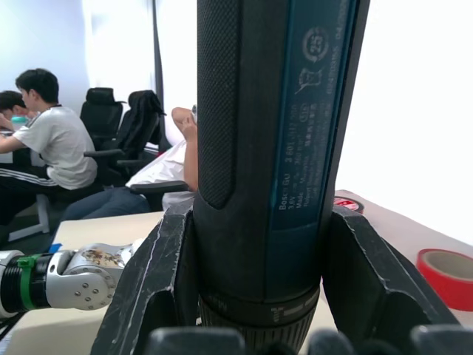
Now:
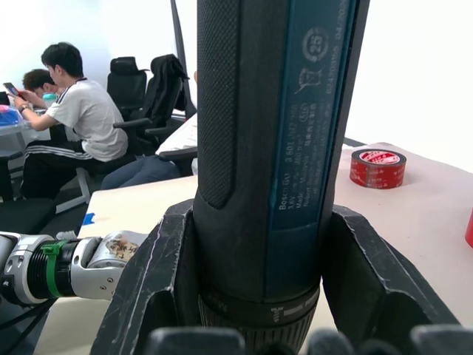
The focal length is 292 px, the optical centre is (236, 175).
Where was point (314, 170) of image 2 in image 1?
on the gripper
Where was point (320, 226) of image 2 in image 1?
on the gripper
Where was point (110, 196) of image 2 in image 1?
[78, 227]
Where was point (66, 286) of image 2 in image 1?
moved
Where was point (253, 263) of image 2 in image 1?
on the gripper
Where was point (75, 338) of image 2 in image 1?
out of view
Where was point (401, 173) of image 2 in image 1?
hidden
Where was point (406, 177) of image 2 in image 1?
hidden
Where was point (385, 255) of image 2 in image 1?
on the gripper
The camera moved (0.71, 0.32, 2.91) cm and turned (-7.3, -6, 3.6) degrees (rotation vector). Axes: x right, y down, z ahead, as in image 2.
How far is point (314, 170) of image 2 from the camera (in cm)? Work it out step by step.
Match in image 1: it moves with the camera, so can't triangulate
Depth ≈ 6.1 cm
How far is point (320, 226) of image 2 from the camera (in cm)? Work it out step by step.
Match in image 1: it moves with the camera, so can't triangulate
Depth ≈ 6.9 cm
